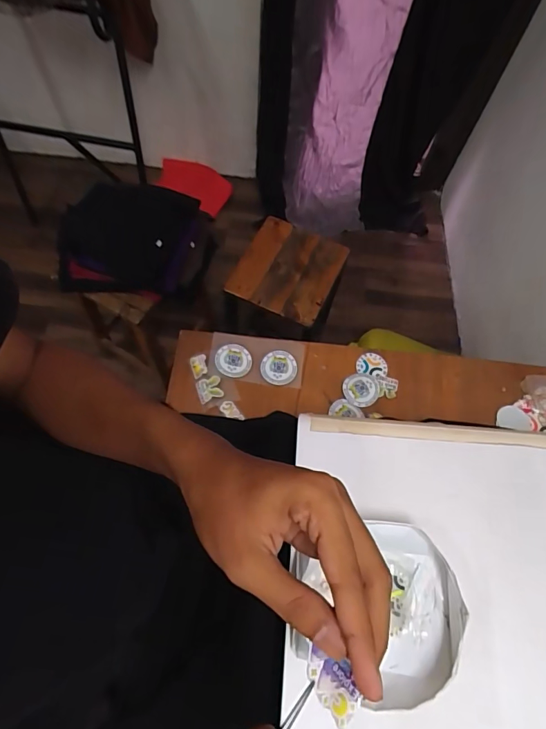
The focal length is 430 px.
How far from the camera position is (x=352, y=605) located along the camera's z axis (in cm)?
20.1

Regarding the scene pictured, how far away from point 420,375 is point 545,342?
129.2cm

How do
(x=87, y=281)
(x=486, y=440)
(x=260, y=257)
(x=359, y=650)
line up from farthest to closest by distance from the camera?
(x=260, y=257)
(x=87, y=281)
(x=486, y=440)
(x=359, y=650)

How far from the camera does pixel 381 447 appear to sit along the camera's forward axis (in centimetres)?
58.4

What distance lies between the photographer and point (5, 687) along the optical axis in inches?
11.47

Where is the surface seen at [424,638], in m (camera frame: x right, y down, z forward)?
(0.169, 0.307, 0.474)

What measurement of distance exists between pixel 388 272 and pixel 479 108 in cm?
84.2

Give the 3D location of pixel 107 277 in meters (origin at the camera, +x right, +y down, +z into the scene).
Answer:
(-0.426, -0.226, 1.112)

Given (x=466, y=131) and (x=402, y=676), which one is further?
(x=466, y=131)

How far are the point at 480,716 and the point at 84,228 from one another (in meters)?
1.212

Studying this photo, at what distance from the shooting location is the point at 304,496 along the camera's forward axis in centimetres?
22.4

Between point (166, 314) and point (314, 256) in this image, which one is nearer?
point (314, 256)

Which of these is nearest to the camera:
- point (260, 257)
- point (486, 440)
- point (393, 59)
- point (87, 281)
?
point (486, 440)

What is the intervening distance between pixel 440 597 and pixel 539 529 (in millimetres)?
165

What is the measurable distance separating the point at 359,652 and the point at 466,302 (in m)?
2.070

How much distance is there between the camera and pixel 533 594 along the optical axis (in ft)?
1.677

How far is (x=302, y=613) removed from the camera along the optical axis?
216mm

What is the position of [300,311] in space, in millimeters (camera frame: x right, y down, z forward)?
(75, -145, 1173)

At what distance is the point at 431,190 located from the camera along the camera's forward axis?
91.76 inches

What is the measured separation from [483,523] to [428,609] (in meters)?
0.136

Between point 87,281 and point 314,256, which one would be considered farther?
point 314,256

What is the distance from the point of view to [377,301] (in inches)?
74.70

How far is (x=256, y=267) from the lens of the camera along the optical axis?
4.004ft
